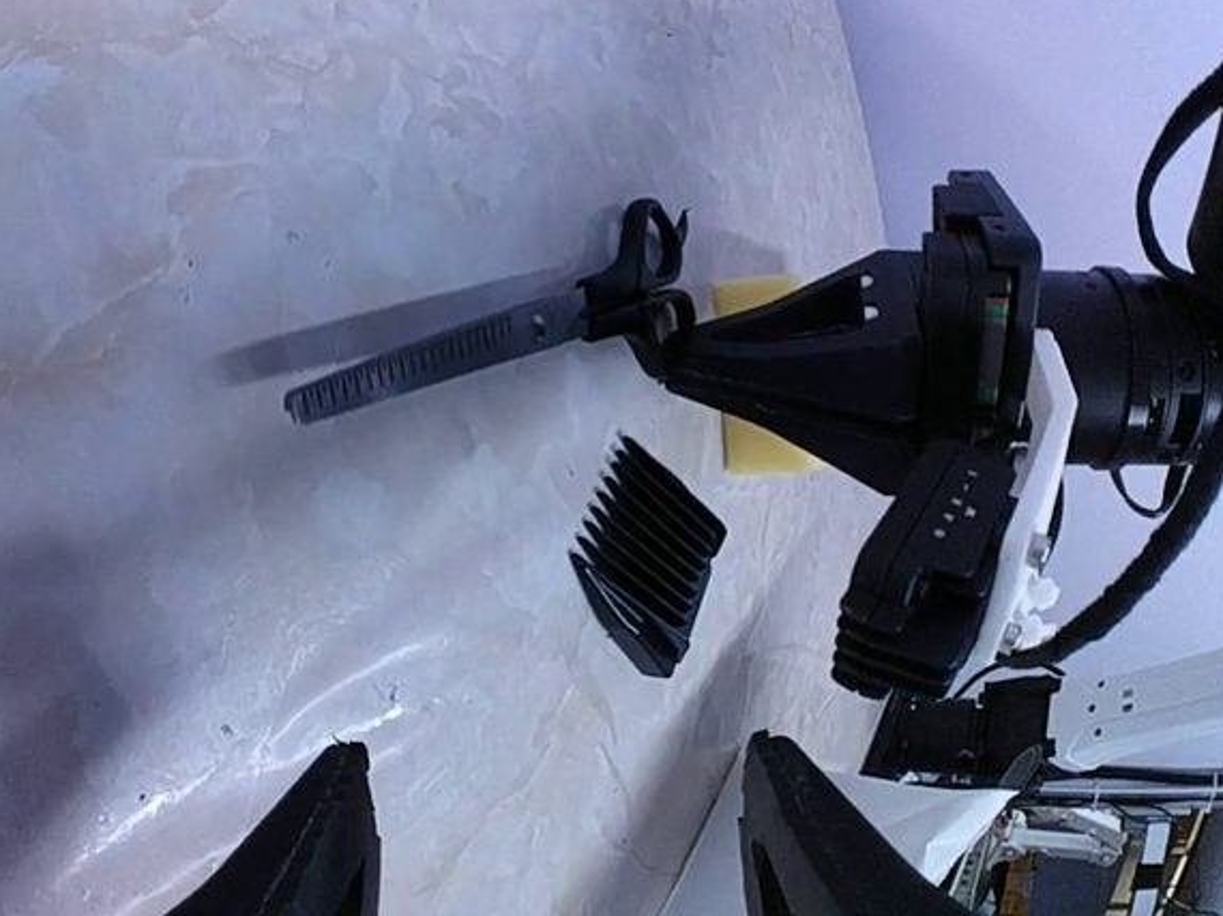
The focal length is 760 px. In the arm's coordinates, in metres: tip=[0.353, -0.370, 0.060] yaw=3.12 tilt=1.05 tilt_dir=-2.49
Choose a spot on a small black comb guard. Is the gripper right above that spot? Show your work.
Small black comb guard: pixel (649, 541)
Where the gripper would land: (324, 709)
Gap right in the picture ≈ 0.103 m
Gap up in the picture ≈ 0.024 m
Picture right, in the arm's axes = (cos(yaw), sin(yaw)) = (cos(3.12), sin(3.12)) = (-1.000, 0.022)
Picture up, in the arm's axes = (-sin(yaw), cos(yaw)) = (-0.022, -1.000)
Move = gap right · picture right + gap up · picture up = 0.103 · (-1.000, 0.022) + 0.024 · (-0.022, -1.000) = (-0.104, -0.022) m
Goal = tip + move = (0.353, -0.370) + (-0.104, -0.022) = (0.249, -0.392) m
Length of the move = √((-0.104)² + (-0.022)²) = 0.106 m
Lined up (within 0.02 m)? 0.106 ≥ 0.02, so no
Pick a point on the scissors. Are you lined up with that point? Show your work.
Scissors: pixel (625, 303)
Where the gripper would land: (324, 709)
Gap right in the picture ≈ 0.092 m
Gap up in the picture ≈ 0.089 m
Picture right, in the arm's axes = (cos(yaw), sin(yaw)) = (cos(3.12), sin(3.12)) = (-1.000, 0.022)
Picture up, in the arm's axes = (-sin(yaw), cos(yaw)) = (-0.022, -1.000)
Move = gap right · picture right + gap up · picture up = 0.092 · (-1.000, 0.022) + 0.089 · (-0.022, -1.000) = (-0.094, -0.087) m
Goal = tip + move = (0.353, -0.370) + (-0.094, -0.087) = (0.259, -0.457) m
Length of the move = √((-0.094)² + (-0.087)²) = 0.128 m
Lined up (within 0.02 m)? 0.128 ≥ 0.02, so no
